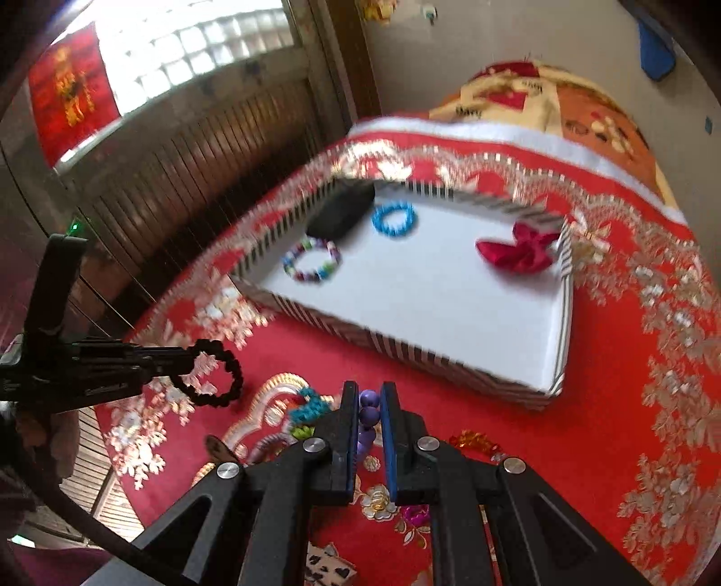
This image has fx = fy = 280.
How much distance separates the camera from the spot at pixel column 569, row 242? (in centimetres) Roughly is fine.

21 centimetres

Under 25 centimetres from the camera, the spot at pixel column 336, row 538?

yes

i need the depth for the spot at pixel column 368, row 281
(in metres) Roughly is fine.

0.28 metres

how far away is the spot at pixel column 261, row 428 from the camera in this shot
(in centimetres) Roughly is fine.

21 centimetres

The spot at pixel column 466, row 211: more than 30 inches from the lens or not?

no

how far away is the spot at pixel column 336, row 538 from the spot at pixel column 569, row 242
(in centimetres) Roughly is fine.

33 centimetres

